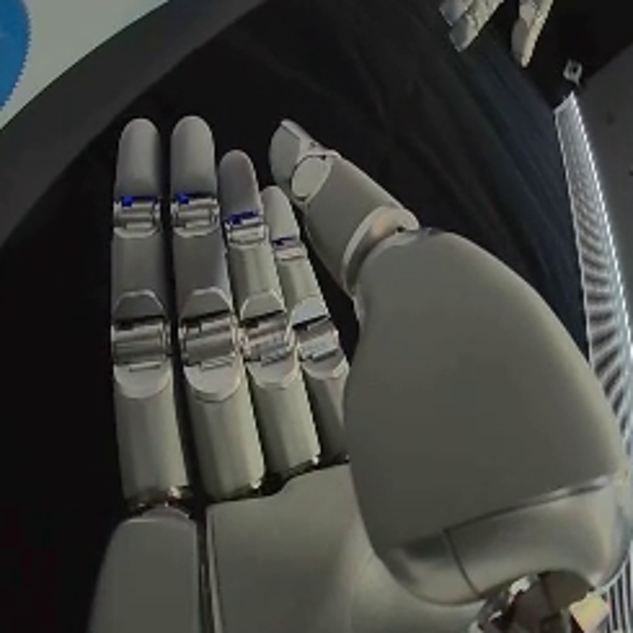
Question: Which one is deeper in the image, the point at 616,344 or the point at 200,29?
Answer: point at 616,344

Question: Which one is deeper in the image, the point at 109,27 or the point at 629,355?
Answer: point at 629,355

Question: Which one is deeper in the image, the point at 81,99 or the point at 166,42?
Answer: point at 166,42

Question: How far away does the point at 629,293 sit from the point where this was shot (cm)?
Answer: 126.1

Question: Tell me the distance between the point at 629,355 and the point at 81,99. Use cm.
Answer: 184.3

Question: How far is the point at 109,27 located from the point at 166,42 (cm)?
Answer: 12.4

